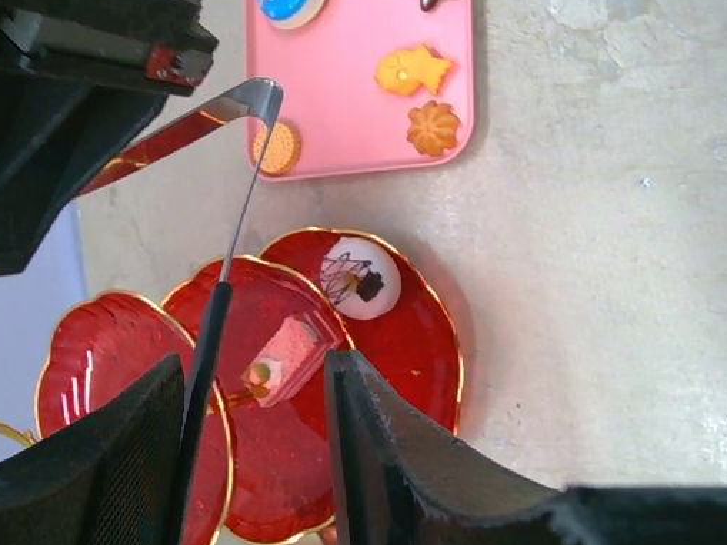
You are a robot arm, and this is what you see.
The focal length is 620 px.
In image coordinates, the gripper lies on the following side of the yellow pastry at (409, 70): left.
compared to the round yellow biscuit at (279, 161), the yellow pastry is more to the right in this shot.
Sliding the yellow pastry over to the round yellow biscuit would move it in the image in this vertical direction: down.
